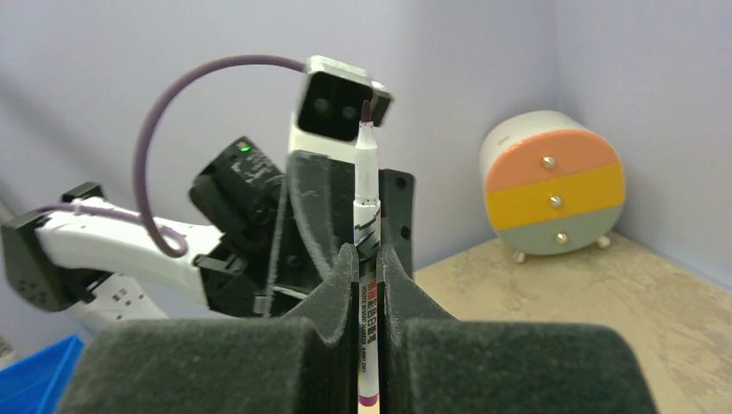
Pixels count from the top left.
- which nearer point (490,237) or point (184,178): point (184,178)
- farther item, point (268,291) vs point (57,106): point (57,106)
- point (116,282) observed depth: 43.3cm
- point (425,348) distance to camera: 3.4cm
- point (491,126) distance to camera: 78.6cm
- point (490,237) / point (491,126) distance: 26.3cm
